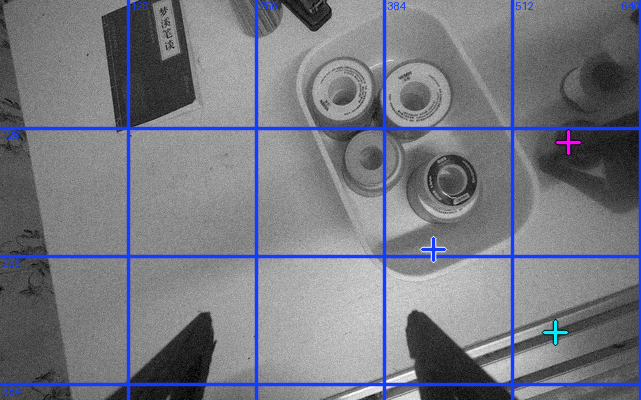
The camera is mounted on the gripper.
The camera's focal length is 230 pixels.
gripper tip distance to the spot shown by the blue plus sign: 0.200 m
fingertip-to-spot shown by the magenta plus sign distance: 0.320 m
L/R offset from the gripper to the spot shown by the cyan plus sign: Right by 0.252 m
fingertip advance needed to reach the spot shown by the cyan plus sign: 0.089 m
